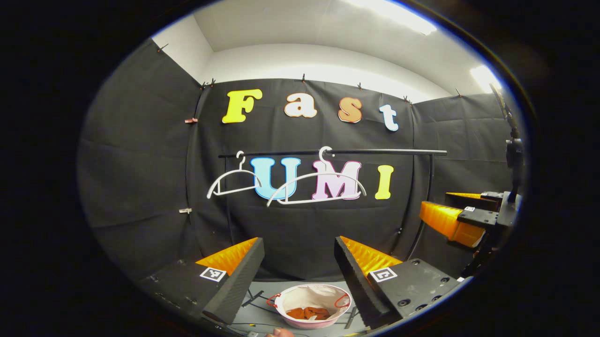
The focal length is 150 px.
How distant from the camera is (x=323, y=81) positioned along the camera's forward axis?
106.9 centimetres

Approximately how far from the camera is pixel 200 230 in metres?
0.913

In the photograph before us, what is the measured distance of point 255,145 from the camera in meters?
1.002

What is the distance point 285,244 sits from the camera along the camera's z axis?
3.249 feet

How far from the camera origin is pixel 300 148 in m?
1.032

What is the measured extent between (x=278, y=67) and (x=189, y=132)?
1.083 m

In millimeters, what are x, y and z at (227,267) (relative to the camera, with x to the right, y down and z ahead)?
(-55, 85, 81)

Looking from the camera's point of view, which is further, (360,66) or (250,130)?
(360,66)

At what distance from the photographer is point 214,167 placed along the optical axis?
38.38 inches

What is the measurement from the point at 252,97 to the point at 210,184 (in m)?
0.819

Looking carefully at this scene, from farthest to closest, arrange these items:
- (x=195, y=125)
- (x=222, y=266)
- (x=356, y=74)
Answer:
(x=356, y=74)
(x=195, y=125)
(x=222, y=266)

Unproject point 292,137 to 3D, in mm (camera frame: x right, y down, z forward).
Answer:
(-48, -255, 1027)

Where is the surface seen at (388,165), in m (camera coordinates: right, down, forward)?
(0.704, -0.035, 1.042)

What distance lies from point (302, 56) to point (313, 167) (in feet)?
4.651

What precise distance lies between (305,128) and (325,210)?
67.7 cm

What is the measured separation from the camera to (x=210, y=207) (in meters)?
0.965

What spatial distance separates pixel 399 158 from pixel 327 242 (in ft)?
3.144

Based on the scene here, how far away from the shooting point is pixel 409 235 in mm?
991

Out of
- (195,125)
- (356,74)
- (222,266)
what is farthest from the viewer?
(356,74)

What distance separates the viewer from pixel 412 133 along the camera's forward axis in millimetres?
1054

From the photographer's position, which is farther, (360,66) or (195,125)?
(360,66)

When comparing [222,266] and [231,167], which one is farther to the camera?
[231,167]

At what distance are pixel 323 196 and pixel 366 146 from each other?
0.534 meters
